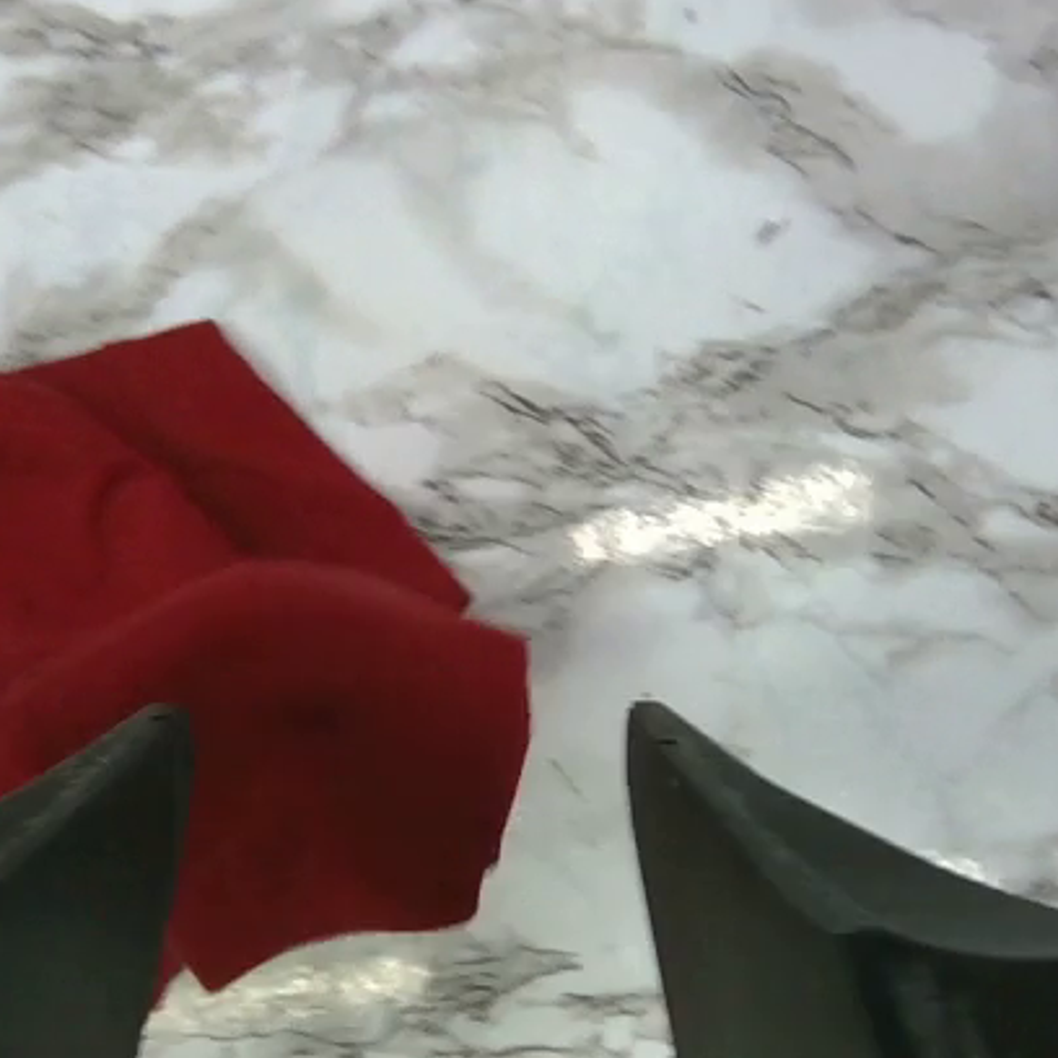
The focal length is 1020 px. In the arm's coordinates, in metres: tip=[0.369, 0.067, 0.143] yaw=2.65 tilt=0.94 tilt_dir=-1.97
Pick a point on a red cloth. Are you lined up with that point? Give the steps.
Red cloth: at (89, 538)
Where the gripper would land if lowered vertically: (485, 697)
Gap right in the picture ≈ -0.105 m
Gap up in the picture ≈ 0.045 m
Picture right, in the arm's axes = (cos(yaw), sin(yaw)) = (cos(2.65), sin(2.65)) = (-0.882, 0.472)
Picture up, in the arm's axes = (-sin(yaw), cos(yaw)) = (-0.472, -0.882)
Move = gap right * picture right + gap up * picture up = -0.105 * (-0.882, 0.472) + 0.045 * (-0.472, -0.882) = (0.071, -0.089) m
Target = tip + move = (0.369, 0.067) + (0.071, -0.089) = (0.440, -0.022) m
Length of the move = sqrt(0.071^2 + (-0.089)^2) = 0.114 m
Lined up (within 0.02 m)? 0.114 >= 0.02, so no
